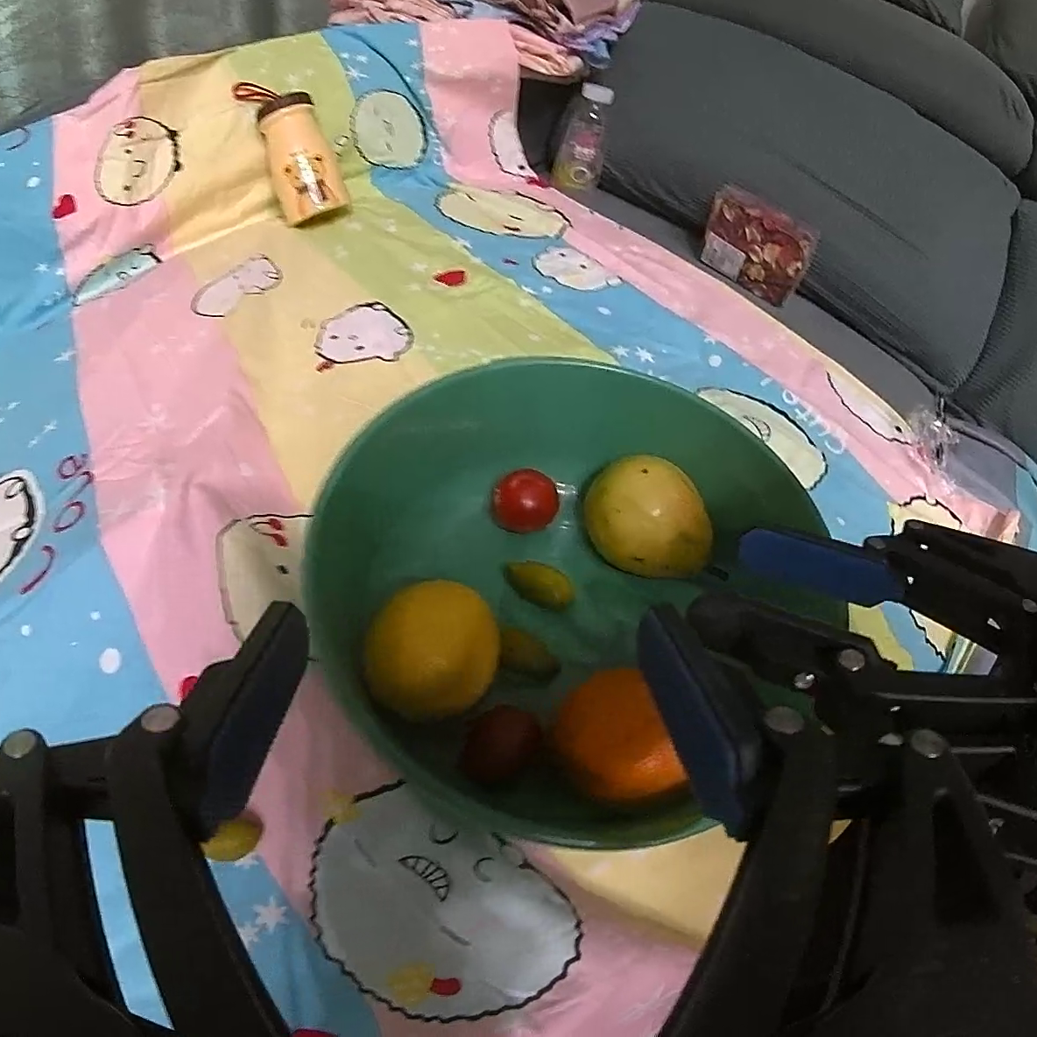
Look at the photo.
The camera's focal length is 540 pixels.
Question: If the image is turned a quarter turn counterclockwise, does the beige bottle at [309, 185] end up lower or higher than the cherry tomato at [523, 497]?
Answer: lower

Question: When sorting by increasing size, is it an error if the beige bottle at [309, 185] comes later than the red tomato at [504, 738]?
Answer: no

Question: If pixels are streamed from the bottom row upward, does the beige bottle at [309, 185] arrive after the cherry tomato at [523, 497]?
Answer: yes

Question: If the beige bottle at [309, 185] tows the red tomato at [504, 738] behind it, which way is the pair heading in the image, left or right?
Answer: left

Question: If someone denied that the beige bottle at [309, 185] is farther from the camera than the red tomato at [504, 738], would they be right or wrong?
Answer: wrong

